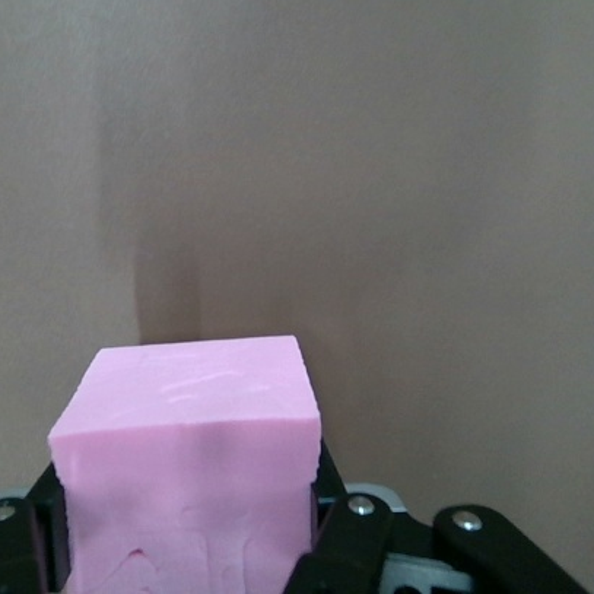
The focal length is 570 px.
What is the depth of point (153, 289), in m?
0.204
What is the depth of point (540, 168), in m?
0.197
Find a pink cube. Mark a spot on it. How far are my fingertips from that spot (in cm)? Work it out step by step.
Where the fingertips would meet: at (196, 451), depth ≈ 16.4 cm
Pink cube: at (183, 444), depth ≈ 12.0 cm
Forward = object depth − fingertip depth = 12.0 − 16.4 = -4.4 cm
Right of the fingertips ≈ 0.0 cm
Down from the fingertips ≈ -1.7 cm
Straight-line distance = √(forward² + right² + down²) = √((-4.4)² + 0.0² + (-1.7)²) = 4.7 cm
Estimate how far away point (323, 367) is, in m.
0.209
